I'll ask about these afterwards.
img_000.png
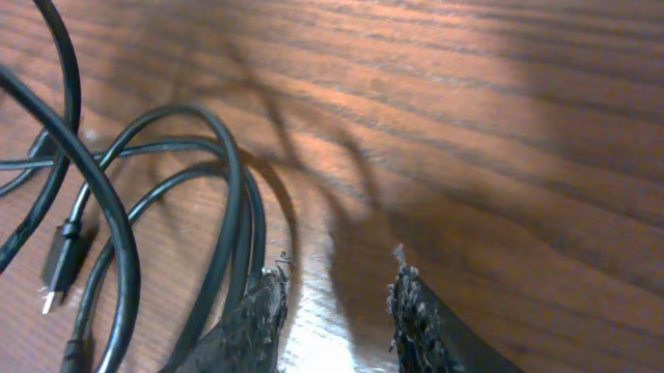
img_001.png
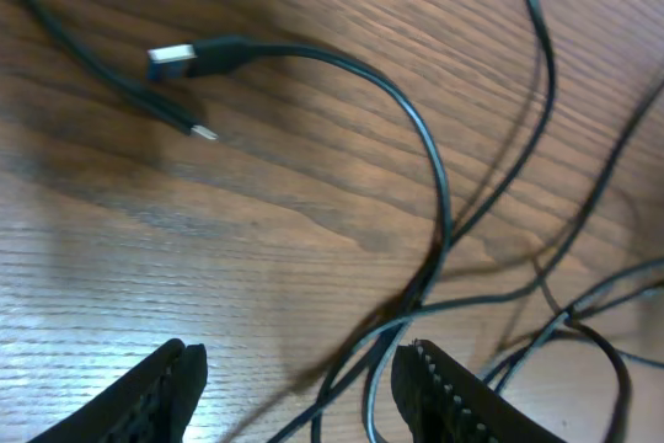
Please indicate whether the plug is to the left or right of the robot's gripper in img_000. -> Left.
